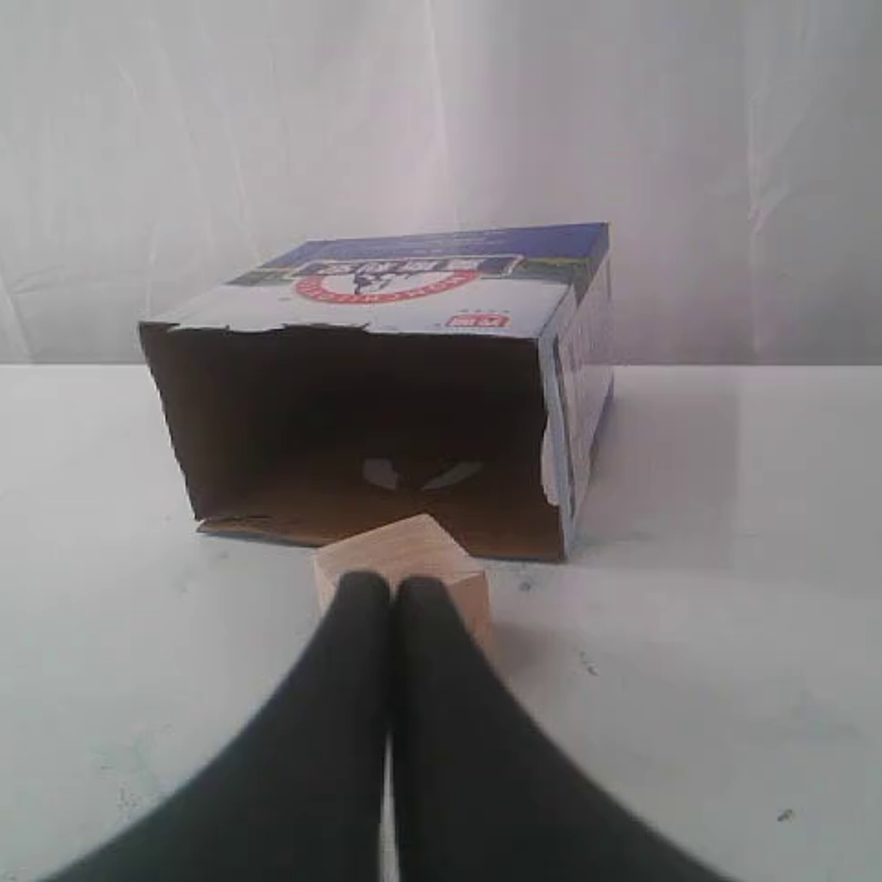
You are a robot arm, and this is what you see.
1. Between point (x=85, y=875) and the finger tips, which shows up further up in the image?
The finger tips
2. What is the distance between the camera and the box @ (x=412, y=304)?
About 49.9 cm
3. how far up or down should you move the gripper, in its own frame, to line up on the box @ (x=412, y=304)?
Down by 5.1 cm
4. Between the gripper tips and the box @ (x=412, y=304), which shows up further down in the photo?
The gripper tips
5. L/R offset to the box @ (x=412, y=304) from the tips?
Right by 1.6 cm
